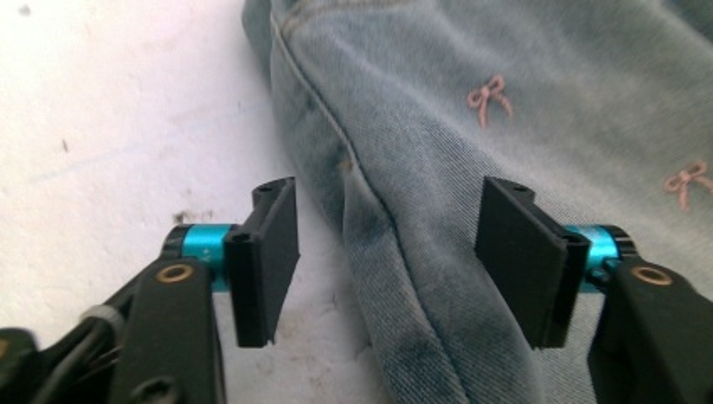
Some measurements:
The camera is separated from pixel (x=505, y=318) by nine centimetres.
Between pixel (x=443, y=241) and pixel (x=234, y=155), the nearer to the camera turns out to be pixel (x=443, y=241).
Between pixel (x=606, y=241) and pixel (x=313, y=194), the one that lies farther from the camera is pixel (x=313, y=194).
